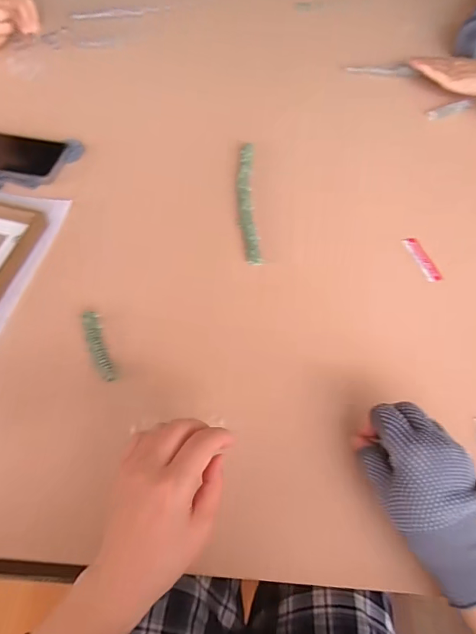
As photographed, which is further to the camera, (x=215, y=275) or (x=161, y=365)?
(x=215, y=275)

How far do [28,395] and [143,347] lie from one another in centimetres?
11.6

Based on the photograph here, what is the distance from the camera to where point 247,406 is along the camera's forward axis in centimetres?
42.9

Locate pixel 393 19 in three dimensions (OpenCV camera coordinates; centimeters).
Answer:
(30.5, -58.6, 84.6)

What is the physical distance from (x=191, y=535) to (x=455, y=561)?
0.189 metres

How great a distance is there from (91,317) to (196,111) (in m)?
0.406

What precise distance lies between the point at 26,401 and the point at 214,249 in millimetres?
266

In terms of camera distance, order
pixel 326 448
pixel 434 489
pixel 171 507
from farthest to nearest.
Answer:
pixel 326 448, pixel 434 489, pixel 171 507

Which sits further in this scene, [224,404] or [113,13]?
[113,13]

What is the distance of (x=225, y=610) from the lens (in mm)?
512

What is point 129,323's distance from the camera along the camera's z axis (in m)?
0.467

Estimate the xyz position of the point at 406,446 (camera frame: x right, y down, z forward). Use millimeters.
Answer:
(130, 101, 333)

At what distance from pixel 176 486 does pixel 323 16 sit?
910 millimetres

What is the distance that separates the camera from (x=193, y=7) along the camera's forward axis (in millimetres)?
840

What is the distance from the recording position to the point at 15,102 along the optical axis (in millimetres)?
675

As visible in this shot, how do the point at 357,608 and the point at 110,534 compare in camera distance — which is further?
the point at 357,608

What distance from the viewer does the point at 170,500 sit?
0.286 m

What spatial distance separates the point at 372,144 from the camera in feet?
2.227

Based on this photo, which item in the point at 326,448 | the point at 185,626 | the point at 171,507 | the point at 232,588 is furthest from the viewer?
the point at 232,588

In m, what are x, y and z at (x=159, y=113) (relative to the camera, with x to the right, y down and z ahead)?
(-0.123, -0.321, 0.676)

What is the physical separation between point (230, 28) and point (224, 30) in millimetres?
15

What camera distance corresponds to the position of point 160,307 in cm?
48.1

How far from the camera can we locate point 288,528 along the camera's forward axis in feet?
1.232
